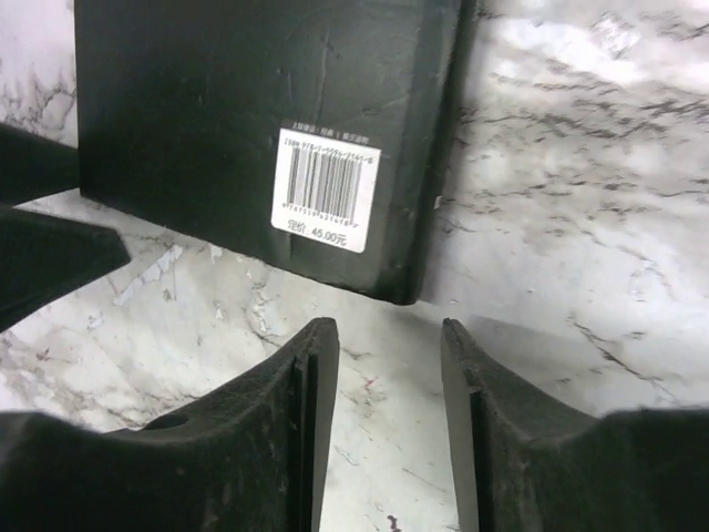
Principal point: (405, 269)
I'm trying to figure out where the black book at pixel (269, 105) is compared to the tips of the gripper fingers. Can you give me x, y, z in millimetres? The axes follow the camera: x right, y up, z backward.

[-37, 70, 0]

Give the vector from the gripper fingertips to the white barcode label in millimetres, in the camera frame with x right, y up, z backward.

[-19, 49, 4]

